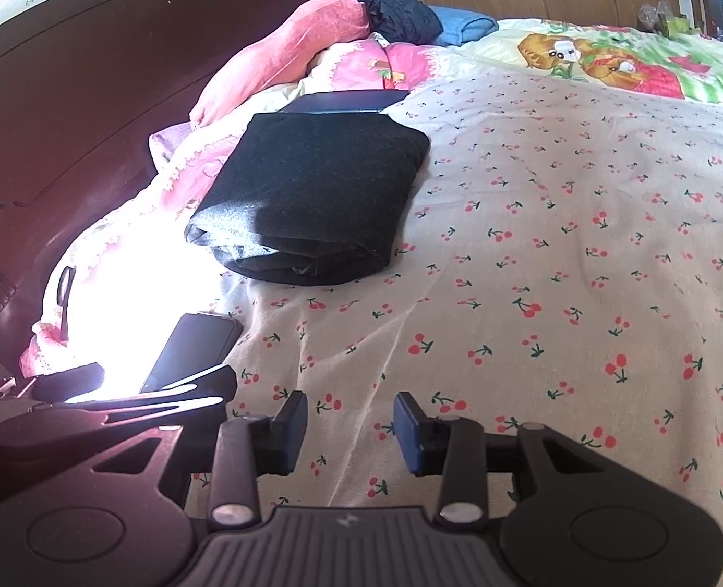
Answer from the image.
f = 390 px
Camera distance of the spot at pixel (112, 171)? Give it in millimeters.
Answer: Approx. 702mm.
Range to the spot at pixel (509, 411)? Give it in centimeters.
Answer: Approx. 17.6cm.
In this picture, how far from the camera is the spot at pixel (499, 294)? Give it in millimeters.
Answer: Approx. 237mm.
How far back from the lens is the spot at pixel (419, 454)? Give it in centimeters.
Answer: Approx. 8.9cm.
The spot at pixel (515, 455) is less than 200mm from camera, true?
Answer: Yes.
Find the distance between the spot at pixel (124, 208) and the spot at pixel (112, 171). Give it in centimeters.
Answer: Approx. 16.9cm.
